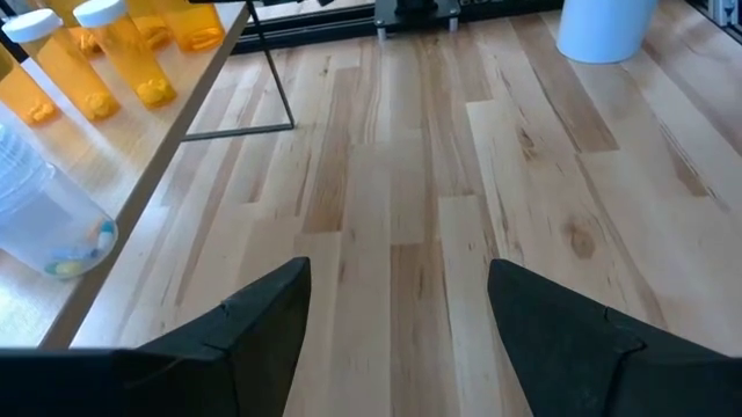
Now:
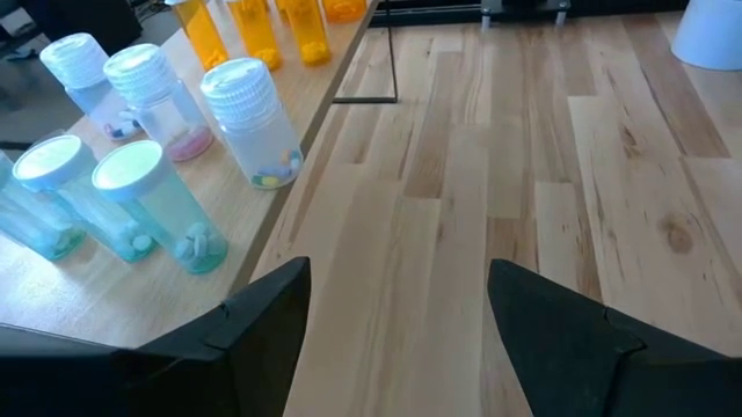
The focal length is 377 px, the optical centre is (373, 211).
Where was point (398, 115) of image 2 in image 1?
[294, 142]
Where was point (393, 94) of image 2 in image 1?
[288, 120]
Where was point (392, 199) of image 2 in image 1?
[290, 239]
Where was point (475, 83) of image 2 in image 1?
[374, 99]
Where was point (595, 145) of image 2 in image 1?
[495, 151]
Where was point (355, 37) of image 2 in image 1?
[208, 69]
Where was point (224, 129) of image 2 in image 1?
out of view
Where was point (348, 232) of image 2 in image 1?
[242, 284]
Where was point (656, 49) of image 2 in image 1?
[544, 47]
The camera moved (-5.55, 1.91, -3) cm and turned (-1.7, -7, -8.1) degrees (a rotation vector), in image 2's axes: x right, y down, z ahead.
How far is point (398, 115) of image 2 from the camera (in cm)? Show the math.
Match in image 1: (294, 142)
Lens distortion: small
With the camera's turn undone = (294, 142) rotated by (1.7, 7, 8.1) degrees = (352, 124)
Disparity in x = 352 - 398 = -46 px
Pixels from centre = 352 - 373 = -21 px
Depth = (focal length * move right - pixels from centre * move ahead) / disparity = (377 * (-5.55) - (-21) * (-3)) / (-46) = (-2092.35 - 63) / (-46) = -2155.35 / (-46) = 46.9 cm
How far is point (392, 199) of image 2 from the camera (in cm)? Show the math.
Match in image 1: (290, 239)
Lens distortion: small
With the camera's turn undone = (290, 239) rotated by (1.7, 7, 8.1) degrees = (335, 219)
Disparity in x = 335 - 392 = -57 px
Pixels from centre = 335 - 373 = -38 px
Depth = (focal length * move right - pixels from centre * move ahead) / disparity = (377 * (-5.55) - (-38) * (-3)) / (-57) = (-2092.35 - 114) / (-57) = -2206.35 / (-57) = 38.7 cm
